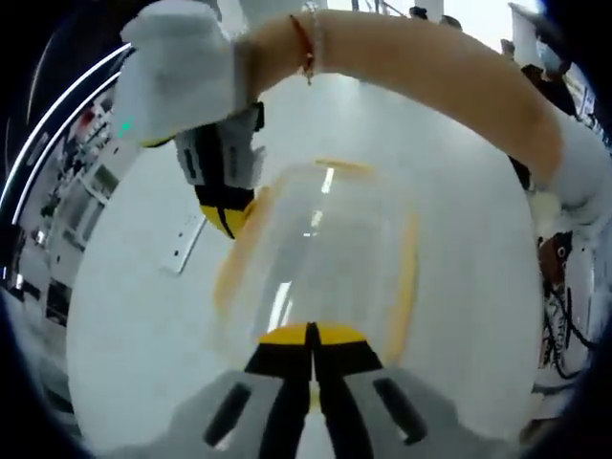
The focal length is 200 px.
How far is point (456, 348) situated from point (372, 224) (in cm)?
18.7

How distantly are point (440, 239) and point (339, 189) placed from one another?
15.2cm

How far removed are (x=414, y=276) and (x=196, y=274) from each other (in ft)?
0.922

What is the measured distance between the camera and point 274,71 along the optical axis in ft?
0.350

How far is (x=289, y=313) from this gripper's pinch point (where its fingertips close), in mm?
93

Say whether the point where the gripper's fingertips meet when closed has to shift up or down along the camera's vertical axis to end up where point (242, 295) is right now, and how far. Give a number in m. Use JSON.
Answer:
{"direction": "down", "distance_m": 0.028}

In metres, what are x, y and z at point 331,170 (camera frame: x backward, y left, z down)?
(-0.298, -0.032, -0.089)

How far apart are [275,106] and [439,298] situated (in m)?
0.534

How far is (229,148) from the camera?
130 millimetres

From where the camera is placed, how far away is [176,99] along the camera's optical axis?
0.065 m

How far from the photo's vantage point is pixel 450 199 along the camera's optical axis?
240mm

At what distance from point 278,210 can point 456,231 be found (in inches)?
9.67

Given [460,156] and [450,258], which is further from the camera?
[460,156]

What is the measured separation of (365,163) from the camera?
0.296 meters

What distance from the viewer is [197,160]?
0.137 meters

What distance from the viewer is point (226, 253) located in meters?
0.256

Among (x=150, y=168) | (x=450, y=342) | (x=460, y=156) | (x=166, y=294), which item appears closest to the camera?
(x=450, y=342)

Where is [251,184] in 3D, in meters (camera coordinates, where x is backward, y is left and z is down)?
(-0.146, 0.045, -0.034)

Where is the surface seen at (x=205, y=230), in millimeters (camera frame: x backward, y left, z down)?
(-282, 162, 2)

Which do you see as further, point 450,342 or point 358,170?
point 358,170

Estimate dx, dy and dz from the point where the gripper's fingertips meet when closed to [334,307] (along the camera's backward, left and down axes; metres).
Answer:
(-0.077, -0.028, 0.032)

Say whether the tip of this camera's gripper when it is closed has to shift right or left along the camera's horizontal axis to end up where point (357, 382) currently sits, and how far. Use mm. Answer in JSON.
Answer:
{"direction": "right", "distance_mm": 18}

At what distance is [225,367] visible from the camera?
18.0 centimetres

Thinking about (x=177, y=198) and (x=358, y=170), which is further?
(x=177, y=198)

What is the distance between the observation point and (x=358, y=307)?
19.7cm

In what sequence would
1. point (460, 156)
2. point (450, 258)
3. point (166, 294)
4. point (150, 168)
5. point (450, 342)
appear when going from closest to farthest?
point (450, 342), point (450, 258), point (166, 294), point (460, 156), point (150, 168)

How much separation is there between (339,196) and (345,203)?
14 mm
